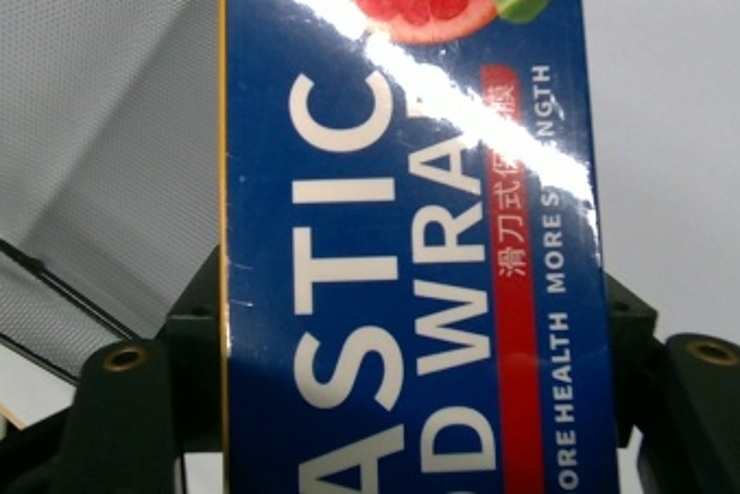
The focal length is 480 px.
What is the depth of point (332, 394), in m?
0.07
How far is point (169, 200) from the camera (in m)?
0.31
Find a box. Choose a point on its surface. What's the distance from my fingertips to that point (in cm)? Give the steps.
Where the fingertips would meet: pixel (386, 259), depth ≈ 11.2 cm
Box: pixel (418, 333), depth ≈ 6.7 cm
Ahead = object depth - fingertip depth = 6.7 - 11.2 = -4.5 cm
Right of the fingertips ≈ 0.1 cm
Down from the fingertips ≈ 0.8 cm
Straight-line distance = √(ahead² + right² + down²) = √((-4.5)² + 0.1² + 0.8²) = 4.6 cm
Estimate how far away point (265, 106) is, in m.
0.07
